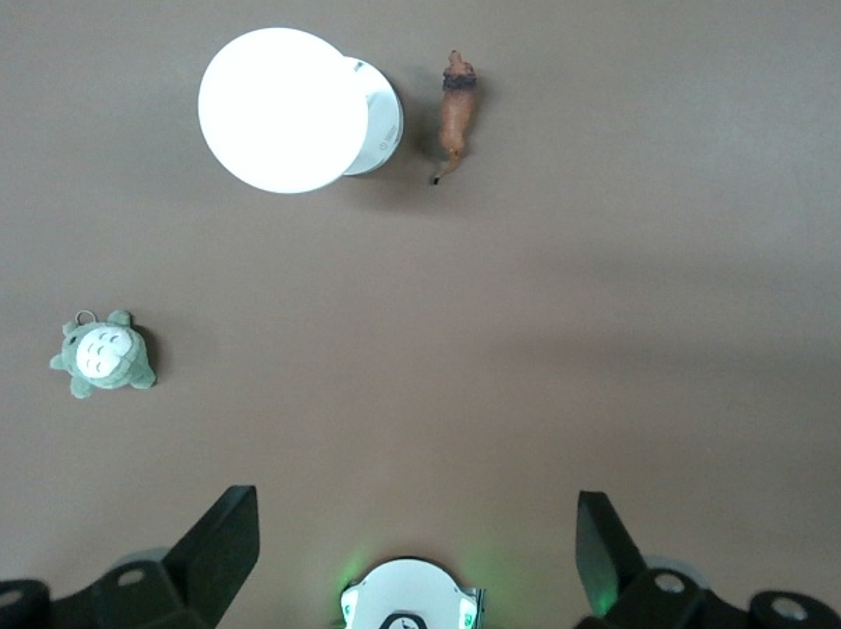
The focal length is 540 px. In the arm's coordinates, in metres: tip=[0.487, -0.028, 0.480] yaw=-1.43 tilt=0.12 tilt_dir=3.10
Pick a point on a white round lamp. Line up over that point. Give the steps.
White round lamp: pixel (293, 109)
Going straight down, the gripper lands at: (451, 286)
Error right in the picture ≈ -0.103 m
Error up in the picture ≈ 0.163 m
Picture right, in the arm's axes = (cos(yaw), sin(yaw)) = (cos(-1.43), sin(-1.43)) = (0.140, -0.990)
Picture up, in the arm's axes = (-sin(yaw), cos(yaw)) = (0.990, 0.140)
Move = error right × picture right + error up × picture up = -0.103 × (0.140, -0.990) + 0.163 × (0.990, 0.140) = (0.147, 0.125) m
New position = tip + move = (0.487, -0.028) + (0.147, 0.125) = (0.634, 0.097) m
Length of the move = √(0.147² + 0.125²) = 0.193 m
Already lined up (within 0.02 m)? 0.193 ≥ 0.02, so no
